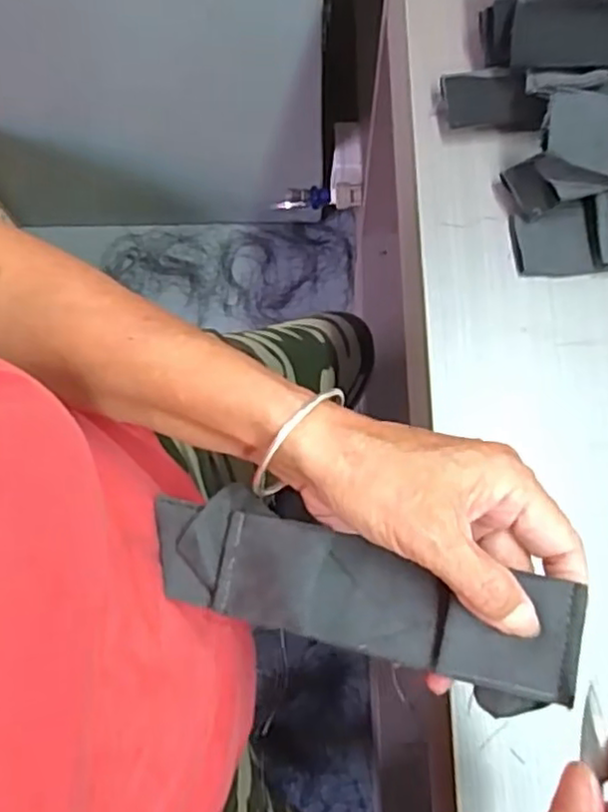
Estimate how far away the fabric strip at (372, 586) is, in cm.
28.6
